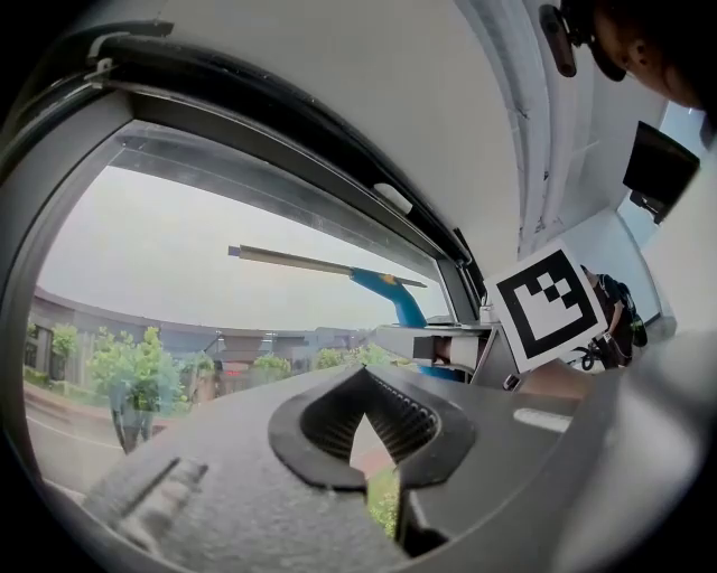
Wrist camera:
Operator: distance from the point at <506, 184> to the point at <472, 148>? Answer in mm. Return JSON.
Robot: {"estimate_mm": 206}
Operator: depth from camera for the point at <379, 430>
Answer in mm. Return JSON.
Robot: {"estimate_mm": 85}
Operator: Any idea how far the point at <396, 177> is from the point at <492, 259>? Answer in mm. Return JSON.
Robot: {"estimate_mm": 1011}
Operator: How much distance separates the camera from the point at <492, 259>? Answer in mm. Return JSON.
Robot: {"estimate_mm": 874}
Operator: Along the viewing direction, how far away is the point at <506, 184>? Answer in mm. Return JSON.
Robot: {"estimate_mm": 367}
Operator: Estimate the distance that separates the point at <379, 430> and the point at <429, 331>. Answer in mm. Return JSON.
Robot: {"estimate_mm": 80}
